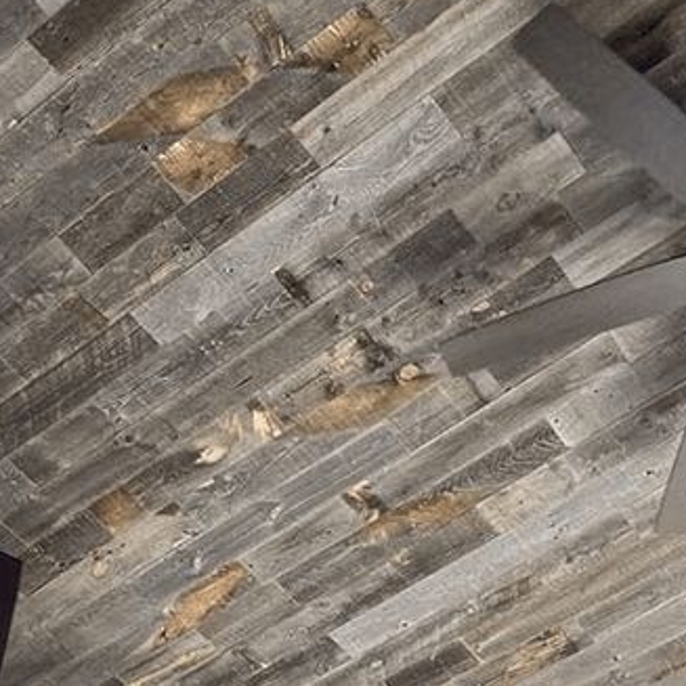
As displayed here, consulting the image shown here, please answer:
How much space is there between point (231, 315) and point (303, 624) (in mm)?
756

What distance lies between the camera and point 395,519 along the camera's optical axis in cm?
328

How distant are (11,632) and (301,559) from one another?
62cm

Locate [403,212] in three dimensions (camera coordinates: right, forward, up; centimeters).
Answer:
(10, 288, 22)

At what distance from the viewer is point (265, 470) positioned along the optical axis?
3.19 metres

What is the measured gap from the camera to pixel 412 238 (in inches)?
115

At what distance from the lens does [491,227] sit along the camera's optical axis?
2.91m

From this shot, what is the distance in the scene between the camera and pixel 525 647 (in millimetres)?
3468

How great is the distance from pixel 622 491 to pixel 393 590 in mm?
507

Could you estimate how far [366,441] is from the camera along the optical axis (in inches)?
125

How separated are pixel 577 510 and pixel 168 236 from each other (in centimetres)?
99

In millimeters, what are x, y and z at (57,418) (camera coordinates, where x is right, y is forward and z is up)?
(-528, 3113, -140)

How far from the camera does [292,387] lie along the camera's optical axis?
122 inches

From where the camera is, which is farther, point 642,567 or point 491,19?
point 642,567

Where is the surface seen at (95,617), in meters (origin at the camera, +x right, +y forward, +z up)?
(-0.50, 3.39, -0.56)

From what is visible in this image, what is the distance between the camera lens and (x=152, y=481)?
10.5ft

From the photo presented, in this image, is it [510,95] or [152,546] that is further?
[152,546]

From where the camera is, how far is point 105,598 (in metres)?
3.36

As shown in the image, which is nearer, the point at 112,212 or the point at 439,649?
the point at 112,212

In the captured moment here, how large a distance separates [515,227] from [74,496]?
1.00m

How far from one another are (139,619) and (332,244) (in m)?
0.96
